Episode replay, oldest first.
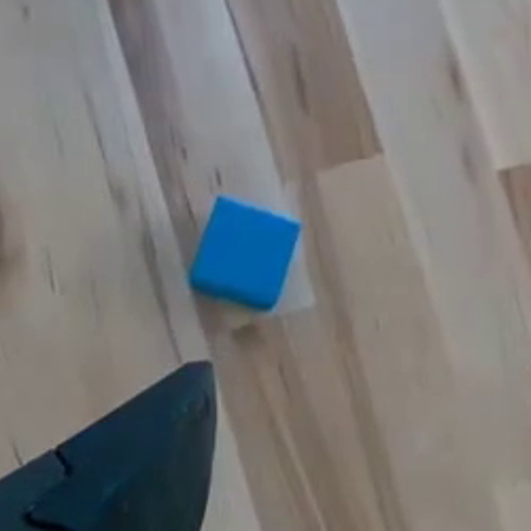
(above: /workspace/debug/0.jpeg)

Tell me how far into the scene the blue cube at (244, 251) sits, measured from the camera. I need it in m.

0.233

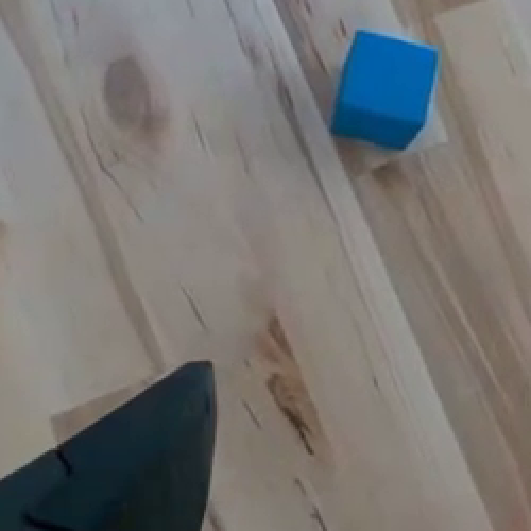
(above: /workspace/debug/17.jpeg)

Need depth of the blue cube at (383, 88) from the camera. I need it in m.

0.240

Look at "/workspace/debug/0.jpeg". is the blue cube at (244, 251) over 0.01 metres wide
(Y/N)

Y

